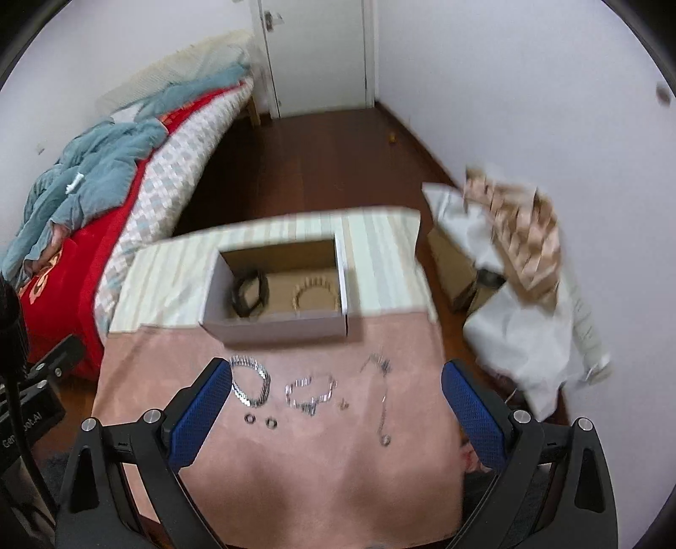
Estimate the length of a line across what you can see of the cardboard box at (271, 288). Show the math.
True size ≈ 13.9 cm
Endpoints: (268, 245), (277, 343)
Size in pixels = √((277 - 268)² + (343 - 245)²) = 98 px
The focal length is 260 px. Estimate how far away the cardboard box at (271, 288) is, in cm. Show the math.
Distance = focal length · true size / size in pixels = 260 · 13.9 / 98 = 36.9 cm
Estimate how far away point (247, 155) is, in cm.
154.8
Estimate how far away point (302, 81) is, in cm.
168.4
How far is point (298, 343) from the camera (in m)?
0.345
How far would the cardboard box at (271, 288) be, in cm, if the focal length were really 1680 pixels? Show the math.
Distance = focal length · true size / size in pixels = 1680 · 13.9 / 98 = 238.3 cm
